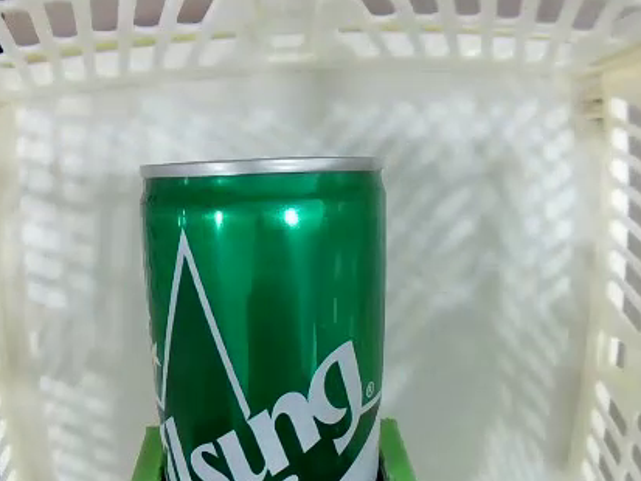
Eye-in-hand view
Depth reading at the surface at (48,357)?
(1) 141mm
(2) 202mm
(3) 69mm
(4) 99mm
2
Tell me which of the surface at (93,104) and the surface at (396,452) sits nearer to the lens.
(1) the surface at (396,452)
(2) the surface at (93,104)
1
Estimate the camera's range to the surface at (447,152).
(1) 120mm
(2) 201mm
2
